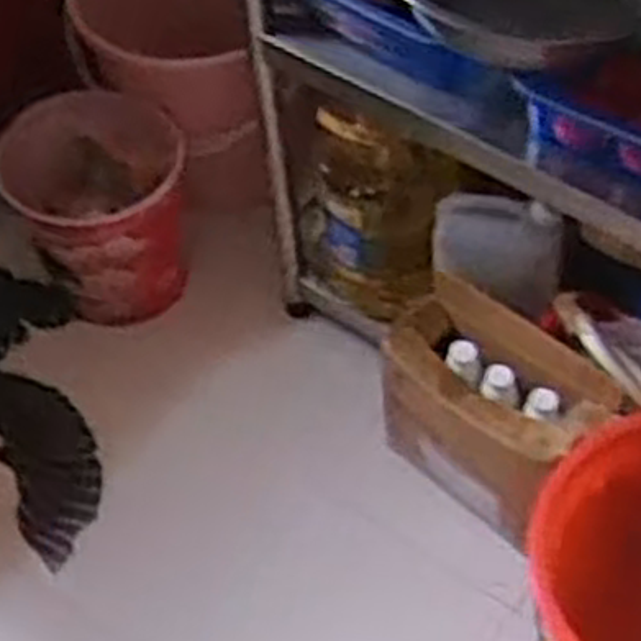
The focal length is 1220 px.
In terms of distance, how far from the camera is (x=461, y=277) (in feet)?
4.728

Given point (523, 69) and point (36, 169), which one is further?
point (36, 169)

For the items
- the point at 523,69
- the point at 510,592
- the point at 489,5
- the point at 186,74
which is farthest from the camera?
the point at 186,74

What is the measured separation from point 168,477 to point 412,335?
39.7 cm

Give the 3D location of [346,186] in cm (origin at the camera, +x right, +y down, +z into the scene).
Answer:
(3.3, -16.4, 149.6)

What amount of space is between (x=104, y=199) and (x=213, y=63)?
0.857 feet

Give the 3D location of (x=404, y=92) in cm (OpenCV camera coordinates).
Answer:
(9.2, -24.9, 133.2)

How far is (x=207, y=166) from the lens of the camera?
1.820 metres

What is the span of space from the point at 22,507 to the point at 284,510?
0.330 metres

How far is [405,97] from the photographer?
1.338 metres

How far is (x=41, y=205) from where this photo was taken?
1712 mm

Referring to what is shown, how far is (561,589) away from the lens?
1199 mm

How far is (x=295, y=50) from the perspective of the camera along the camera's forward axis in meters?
1.321

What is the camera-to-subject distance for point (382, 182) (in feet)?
4.880

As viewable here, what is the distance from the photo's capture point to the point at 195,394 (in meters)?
1.686

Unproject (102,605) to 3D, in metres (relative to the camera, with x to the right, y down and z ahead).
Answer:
(-0.258, 0.342, 1.503)

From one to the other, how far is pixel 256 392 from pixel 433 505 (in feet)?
0.957

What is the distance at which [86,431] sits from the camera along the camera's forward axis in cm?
168.2

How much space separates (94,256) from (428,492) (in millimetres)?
527

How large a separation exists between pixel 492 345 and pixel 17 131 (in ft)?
2.318

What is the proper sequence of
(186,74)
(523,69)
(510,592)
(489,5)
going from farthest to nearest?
(186,74), (510,592), (489,5), (523,69)

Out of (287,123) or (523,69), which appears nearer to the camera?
(523,69)

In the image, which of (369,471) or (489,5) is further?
(369,471)
